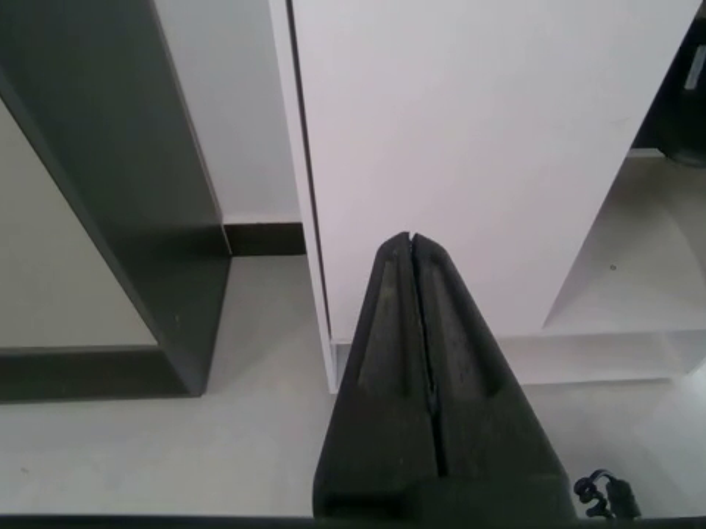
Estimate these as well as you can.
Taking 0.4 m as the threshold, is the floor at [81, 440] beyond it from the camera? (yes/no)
yes

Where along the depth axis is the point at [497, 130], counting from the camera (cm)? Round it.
36

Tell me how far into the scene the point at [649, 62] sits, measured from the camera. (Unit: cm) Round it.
32

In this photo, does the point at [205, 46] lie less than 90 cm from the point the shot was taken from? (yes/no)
yes

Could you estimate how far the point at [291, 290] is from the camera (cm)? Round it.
83

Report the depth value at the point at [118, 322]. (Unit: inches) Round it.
22

